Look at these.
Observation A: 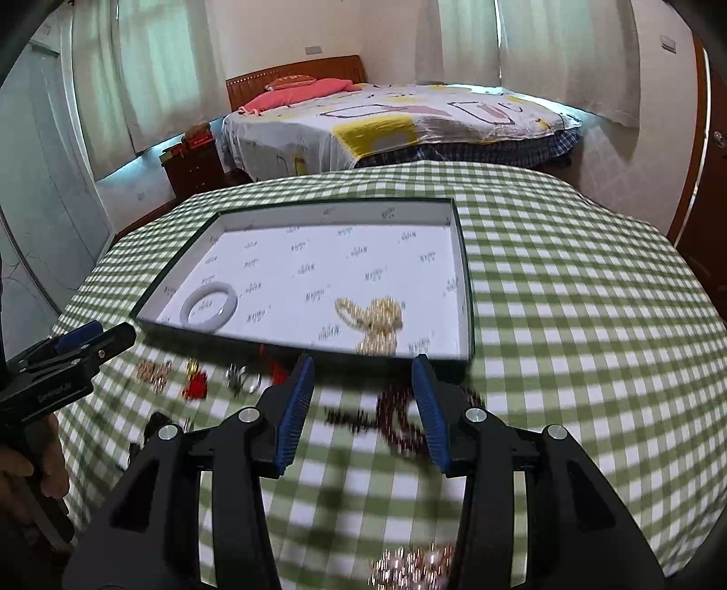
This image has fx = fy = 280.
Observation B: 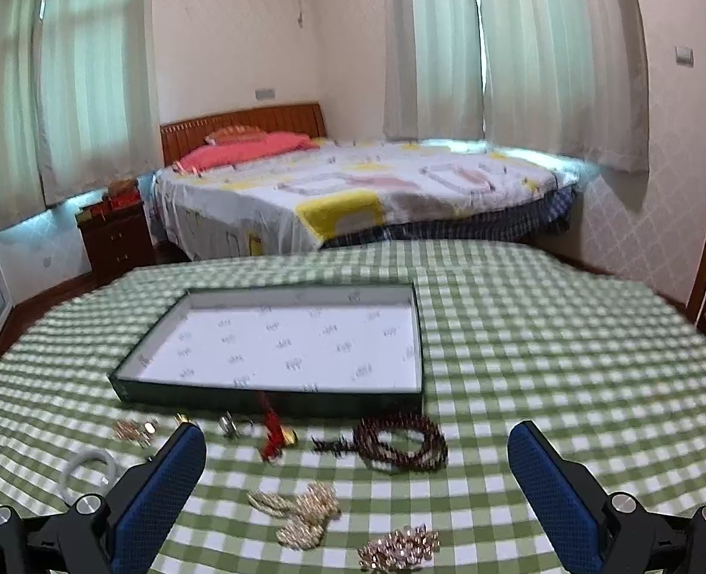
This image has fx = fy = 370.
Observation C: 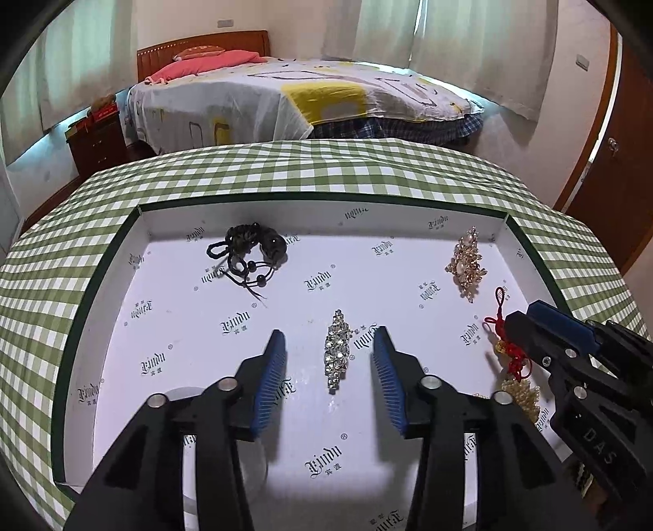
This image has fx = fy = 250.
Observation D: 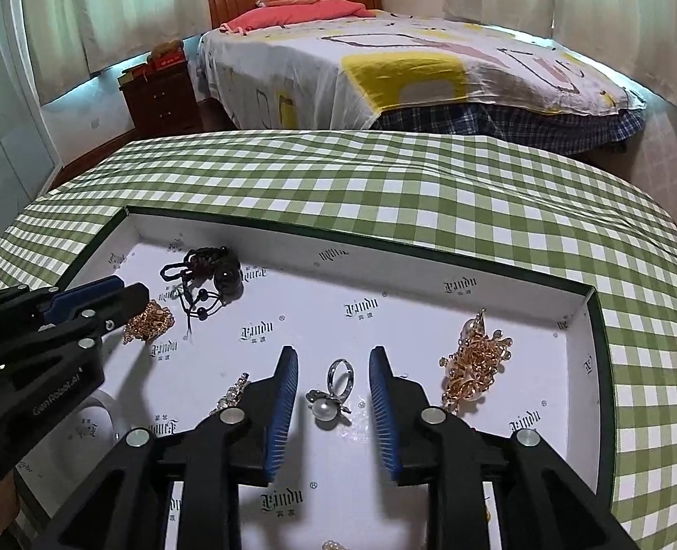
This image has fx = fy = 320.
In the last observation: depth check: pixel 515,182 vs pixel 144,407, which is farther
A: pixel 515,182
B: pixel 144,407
A
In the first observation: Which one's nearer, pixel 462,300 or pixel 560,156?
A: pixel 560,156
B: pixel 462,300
B
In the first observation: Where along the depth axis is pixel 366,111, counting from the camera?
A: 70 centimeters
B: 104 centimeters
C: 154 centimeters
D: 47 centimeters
A
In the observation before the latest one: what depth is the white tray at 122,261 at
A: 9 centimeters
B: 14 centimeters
B
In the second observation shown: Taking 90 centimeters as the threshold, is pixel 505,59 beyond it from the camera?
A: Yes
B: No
A
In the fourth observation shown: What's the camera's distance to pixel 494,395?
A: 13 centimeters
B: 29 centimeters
A
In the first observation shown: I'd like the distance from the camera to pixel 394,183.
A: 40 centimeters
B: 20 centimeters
A
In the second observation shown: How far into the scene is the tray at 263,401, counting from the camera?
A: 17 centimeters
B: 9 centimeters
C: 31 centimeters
C
